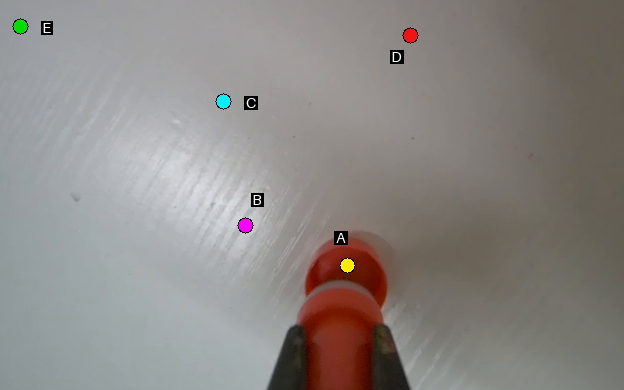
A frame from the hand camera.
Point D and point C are 61 mm apart.
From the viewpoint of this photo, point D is 101 mm away.
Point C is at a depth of 108 mm.
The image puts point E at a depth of 106 mm.
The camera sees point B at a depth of 118 mm.
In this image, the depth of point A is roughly 114 mm.
